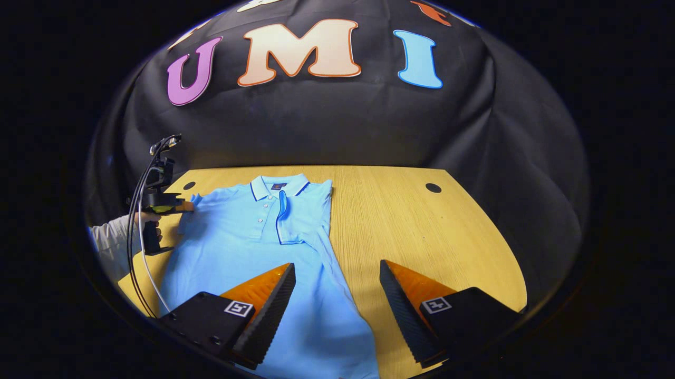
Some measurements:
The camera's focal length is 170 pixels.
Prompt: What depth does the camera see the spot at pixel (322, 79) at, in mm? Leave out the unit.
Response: 365

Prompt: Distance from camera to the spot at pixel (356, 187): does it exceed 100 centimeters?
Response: no

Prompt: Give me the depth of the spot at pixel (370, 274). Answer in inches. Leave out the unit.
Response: 9.9

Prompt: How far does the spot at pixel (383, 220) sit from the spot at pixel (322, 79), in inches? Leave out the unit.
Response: 17.9

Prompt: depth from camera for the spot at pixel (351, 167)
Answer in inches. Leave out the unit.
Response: 22.4

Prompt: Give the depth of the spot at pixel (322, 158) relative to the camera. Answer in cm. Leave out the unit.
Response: 55.1

